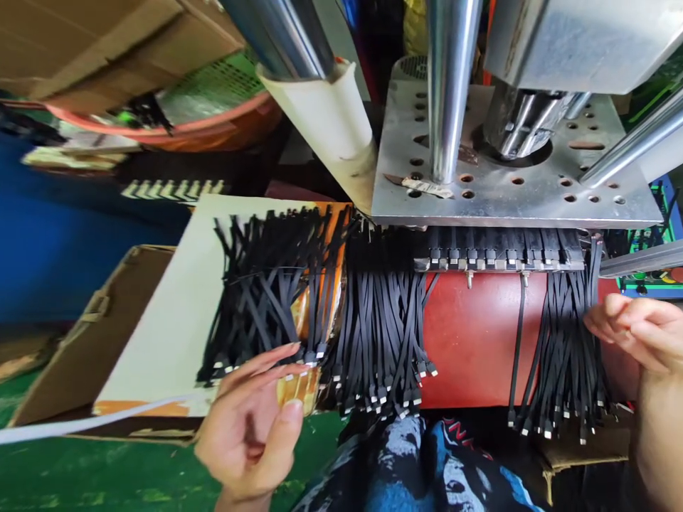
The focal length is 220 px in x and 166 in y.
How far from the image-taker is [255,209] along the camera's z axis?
469 millimetres

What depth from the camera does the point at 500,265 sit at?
8.33 inches

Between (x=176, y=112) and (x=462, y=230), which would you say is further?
(x=176, y=112)

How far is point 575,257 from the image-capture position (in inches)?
6.97

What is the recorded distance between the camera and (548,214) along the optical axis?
14.5 cm

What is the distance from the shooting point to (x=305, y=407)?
1.068ft

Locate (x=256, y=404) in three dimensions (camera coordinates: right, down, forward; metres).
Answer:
(-0.072, 0.189, 0.274)

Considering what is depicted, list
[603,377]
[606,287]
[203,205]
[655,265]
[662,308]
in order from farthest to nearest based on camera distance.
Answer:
[203,205] > [606,287] > [603,377] > [655,265] > [662,308]

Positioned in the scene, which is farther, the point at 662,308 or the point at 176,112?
the point at 176,112

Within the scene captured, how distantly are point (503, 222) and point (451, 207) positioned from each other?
0.051 m

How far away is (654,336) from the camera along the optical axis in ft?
0.312

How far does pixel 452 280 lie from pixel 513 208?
0.191m

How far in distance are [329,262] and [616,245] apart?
53.3cm

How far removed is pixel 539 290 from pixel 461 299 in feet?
0.419

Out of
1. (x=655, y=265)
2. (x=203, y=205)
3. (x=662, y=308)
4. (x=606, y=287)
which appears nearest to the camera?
(x=662, y=308)

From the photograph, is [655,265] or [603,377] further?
[603,377]

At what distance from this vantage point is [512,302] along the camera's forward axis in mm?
269

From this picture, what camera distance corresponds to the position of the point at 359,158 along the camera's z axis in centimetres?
25.6

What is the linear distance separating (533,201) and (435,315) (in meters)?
0.244

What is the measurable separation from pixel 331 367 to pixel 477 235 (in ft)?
0.936

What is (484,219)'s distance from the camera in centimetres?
16.9

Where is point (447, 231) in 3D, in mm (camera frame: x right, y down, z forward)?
(118, -39, 245)

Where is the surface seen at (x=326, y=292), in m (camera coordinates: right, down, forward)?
(-0.017, 0.071, 0.370)
